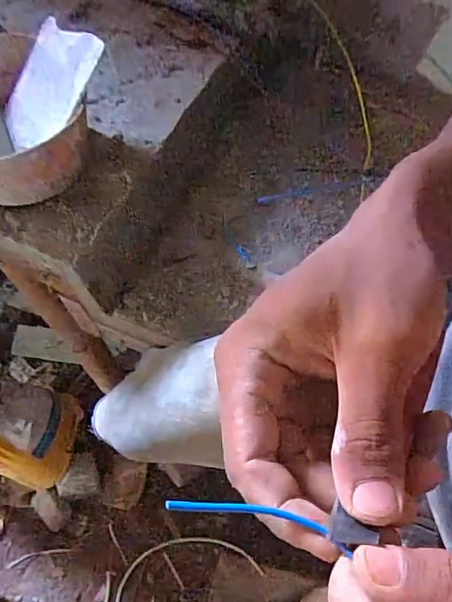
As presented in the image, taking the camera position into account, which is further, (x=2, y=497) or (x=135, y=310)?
(x=2, y=497)

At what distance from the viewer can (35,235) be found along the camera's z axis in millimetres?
569

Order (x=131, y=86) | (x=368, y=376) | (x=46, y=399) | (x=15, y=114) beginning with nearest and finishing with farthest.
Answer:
(x=368, y=376) < (x=15, y=114) < (x=131, y=86) < (x=46, y=399)

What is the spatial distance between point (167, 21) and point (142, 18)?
33mm

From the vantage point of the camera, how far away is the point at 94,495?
1250mm

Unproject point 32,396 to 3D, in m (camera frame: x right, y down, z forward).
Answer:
(-0.455, 0.230, 1.139)

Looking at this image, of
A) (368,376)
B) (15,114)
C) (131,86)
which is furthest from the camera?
(131,86)

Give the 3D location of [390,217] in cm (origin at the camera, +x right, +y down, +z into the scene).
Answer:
(6.8, -3.2, 20.9)

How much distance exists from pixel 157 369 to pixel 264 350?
1.362ft

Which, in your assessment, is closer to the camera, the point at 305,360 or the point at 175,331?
the point at 305,360

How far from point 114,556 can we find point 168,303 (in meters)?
0.895

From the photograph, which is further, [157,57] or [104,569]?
[104,569]

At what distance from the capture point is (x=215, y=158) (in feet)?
2.188

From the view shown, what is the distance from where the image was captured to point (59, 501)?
1.244m

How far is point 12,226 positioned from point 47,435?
0.740 meters

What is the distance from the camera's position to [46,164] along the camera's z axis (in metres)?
0.531

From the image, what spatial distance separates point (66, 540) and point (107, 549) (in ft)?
0.369

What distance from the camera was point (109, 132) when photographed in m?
0.638

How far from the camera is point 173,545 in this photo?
1.206 m

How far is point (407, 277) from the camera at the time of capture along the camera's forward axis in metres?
0.187

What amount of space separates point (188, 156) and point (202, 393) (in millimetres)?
311

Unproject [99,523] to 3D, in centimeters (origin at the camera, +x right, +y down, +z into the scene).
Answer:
(-33.9, 59.6, 123.0)

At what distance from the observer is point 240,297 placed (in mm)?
640
